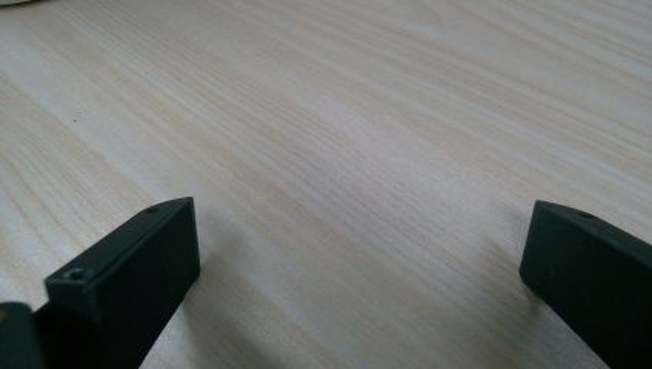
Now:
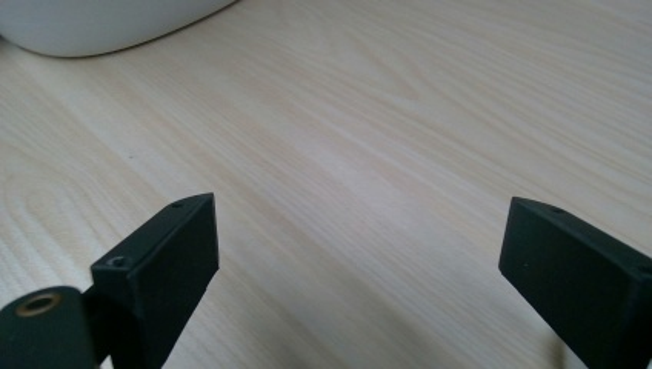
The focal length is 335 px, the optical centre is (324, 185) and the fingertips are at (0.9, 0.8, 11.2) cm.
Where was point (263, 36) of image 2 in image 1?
out of view
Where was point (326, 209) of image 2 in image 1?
[328, 170]
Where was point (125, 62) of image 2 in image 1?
[70, 7]
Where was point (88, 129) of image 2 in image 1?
[22, 90]
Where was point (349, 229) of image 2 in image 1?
[360, 194]
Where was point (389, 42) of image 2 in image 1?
out of view
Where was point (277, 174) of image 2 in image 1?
[262, 129]
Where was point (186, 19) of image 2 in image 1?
out of view
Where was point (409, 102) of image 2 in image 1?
[430, 27]
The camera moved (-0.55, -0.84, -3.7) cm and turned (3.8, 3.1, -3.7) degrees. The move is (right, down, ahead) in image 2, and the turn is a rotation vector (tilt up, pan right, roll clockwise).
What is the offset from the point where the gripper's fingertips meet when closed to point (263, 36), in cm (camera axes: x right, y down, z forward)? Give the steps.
Same point in image 1: out of view, so can't triangulate
Depth ≈ 20.3 cm
Right of the camera = (x − centre x) × depth ÷ focal length = (263 − 324) × 20.3 ÷ 335 = -3.7 cm
Down from the camera = (y − centre y) × depth ÷ focal length = (36 − 185) × 20.3 ÷ 335 = -9.0 cm
From the fingertips = (right, down, depth) − fingertips = (-3.7, -9.0, 20.3) − (0.9, 0.8, 11.2) = (-4.6, -9.8, 9.1) cm
Between the fingers? no
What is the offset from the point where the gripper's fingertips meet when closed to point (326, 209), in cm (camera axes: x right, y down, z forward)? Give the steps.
Same point in image 1: (328, 170)
Lens distortion: small
Without the rotation = (328, 170) rotated by (-3.8, -3.1, 3.7) degrees = (310, 192)
Shift in y = 192 − 209 = -17 px
Pixels from centre = 192 − 185 = 7 px
Depth = (focal length × move down − pixels from centre × move ahead) ÷ shift = (335 × (-0.84) − 7 × (-3.7)) ÷ (-17) = (-281.4 − (-25.9)) ÷ (-17) = -255.5 ÷ (-17) = 15.0 cm
Right of the camera = (x − centre x) × depth ÷ focal length = (326 − 324) × 15.0 ÷ 335 = 0.1 cm
Down from the camera = (y − centre y) × depth ÷ focal length = (209 − 185) × 15.0 ÷ 335 = 1.1 cm
From the fingertips = (right, down, depth) − fingertips = (0.1, 1.1, 15.0) − (0.9, 0.8, 11.2) = (-0.8, 0.3, 3.8) cm
Between the fingers? no
